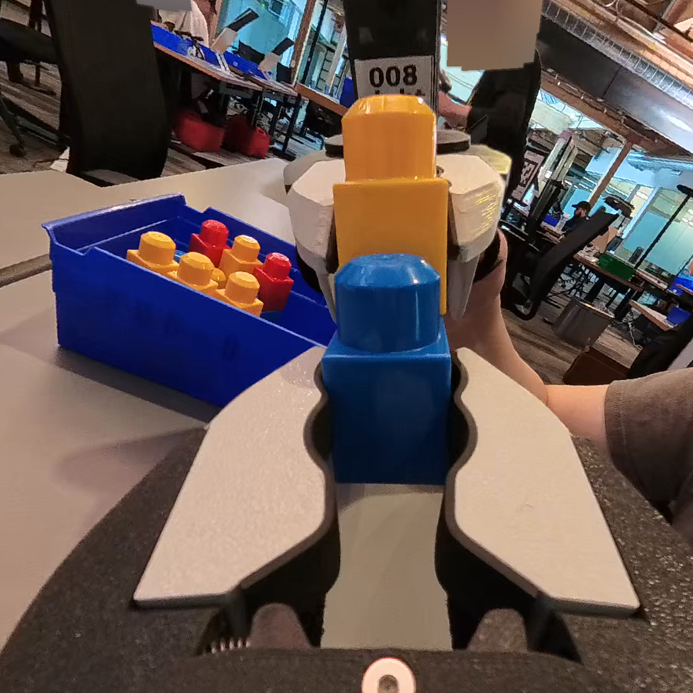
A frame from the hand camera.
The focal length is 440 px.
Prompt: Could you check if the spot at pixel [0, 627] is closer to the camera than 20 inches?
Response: yes

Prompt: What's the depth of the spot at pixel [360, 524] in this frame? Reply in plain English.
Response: The spot at pixel [360, 524] appears at a camera distance of 13.3 inches.

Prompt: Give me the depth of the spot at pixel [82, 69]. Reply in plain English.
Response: The spot at pixel [82, 69] lies at roughly 44.6 inches from the camera.

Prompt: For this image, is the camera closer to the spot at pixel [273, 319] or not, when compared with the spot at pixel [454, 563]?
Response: no

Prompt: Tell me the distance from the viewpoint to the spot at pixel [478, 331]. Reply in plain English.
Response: Looking through the camera, the spot at pixel [478, 331] is about 13.3 inches away.

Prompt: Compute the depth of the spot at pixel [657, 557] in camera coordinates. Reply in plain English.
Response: The range from the camera to the spot at pixel [657, 557] is 2.4 inches.

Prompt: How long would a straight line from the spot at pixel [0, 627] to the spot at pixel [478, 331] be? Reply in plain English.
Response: The straight-line distance between the spot at pixel [0, 627] and the spot at pixel [478, 331] is 12.8 inches.

